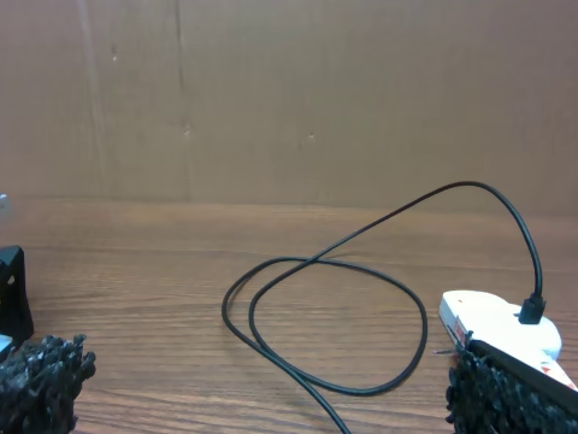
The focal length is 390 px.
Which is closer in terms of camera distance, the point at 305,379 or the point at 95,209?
the point at 305,379

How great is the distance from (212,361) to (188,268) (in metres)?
0.15

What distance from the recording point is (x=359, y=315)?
0.39 metres

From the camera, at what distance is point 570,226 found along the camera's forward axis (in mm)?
590

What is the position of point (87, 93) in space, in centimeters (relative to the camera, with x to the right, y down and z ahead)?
(-30.4, -18.6, 57.0)

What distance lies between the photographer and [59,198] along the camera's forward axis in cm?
63.2

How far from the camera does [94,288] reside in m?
0.41

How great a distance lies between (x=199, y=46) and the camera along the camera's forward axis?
1.769 feet

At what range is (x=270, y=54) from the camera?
54.1 centimetres

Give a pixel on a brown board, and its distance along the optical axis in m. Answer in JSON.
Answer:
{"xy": [275, 97], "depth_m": 0.564}

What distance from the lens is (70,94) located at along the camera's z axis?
57.2 centimetres

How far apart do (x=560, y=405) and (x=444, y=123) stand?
56.3cm

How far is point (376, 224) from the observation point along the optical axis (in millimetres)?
567

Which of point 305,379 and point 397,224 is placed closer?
point 305,379

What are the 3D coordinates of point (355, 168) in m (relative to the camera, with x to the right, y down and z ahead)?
(0.101, -0.075, 0.604)

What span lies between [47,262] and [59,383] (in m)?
0.45

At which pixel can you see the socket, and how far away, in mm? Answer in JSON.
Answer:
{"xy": [491, 318], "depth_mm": 306}

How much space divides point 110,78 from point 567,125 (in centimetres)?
66.4

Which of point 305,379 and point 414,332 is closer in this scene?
point 305,379
